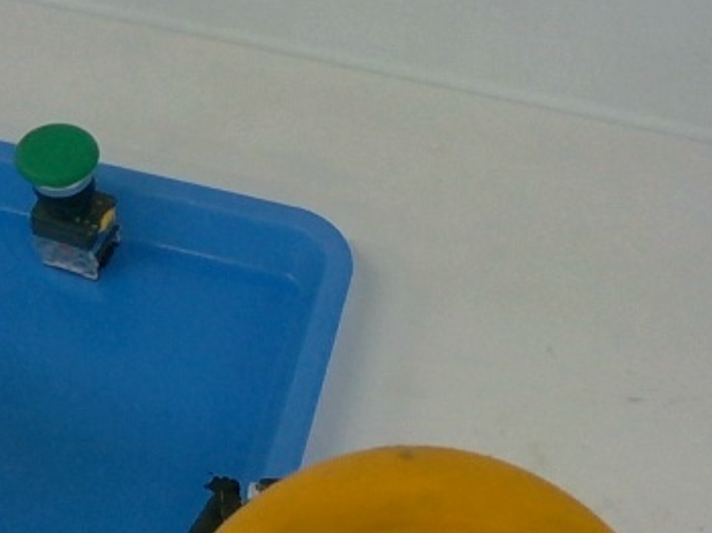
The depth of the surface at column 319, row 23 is 55.2 centimeters.
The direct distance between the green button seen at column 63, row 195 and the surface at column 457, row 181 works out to 22.9 centimeters.
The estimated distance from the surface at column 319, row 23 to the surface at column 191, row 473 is 32.5 centimeters.
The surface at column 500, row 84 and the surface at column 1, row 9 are 34.0 centimeters apart.
